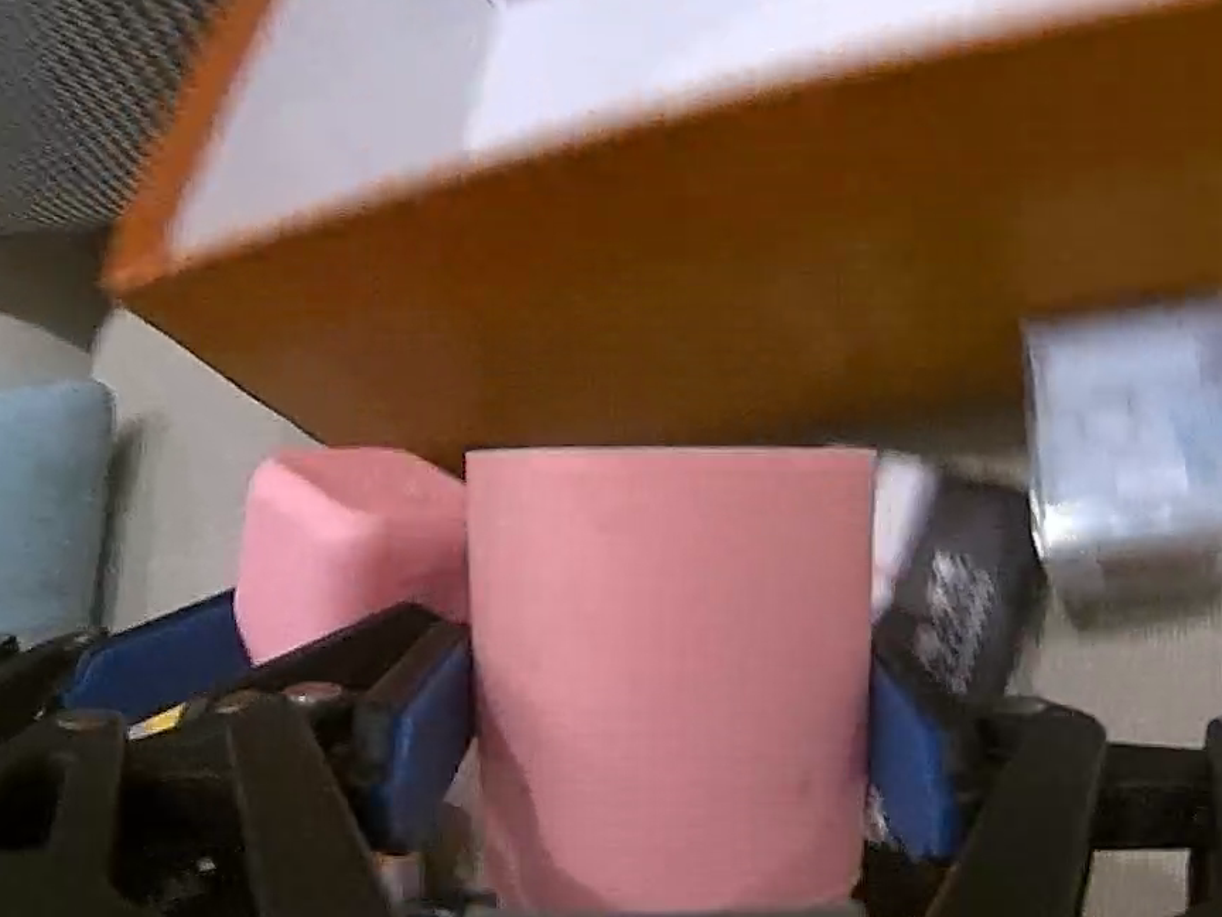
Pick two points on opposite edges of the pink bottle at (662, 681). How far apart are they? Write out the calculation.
Physical size ≈ 4.5 cm
Edge pixels: (478, 681), (867, 681)
Size in pixels = 867 − 478 = 389 px
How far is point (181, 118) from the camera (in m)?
0.244
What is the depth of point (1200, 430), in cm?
17.4
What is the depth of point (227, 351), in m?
0.233
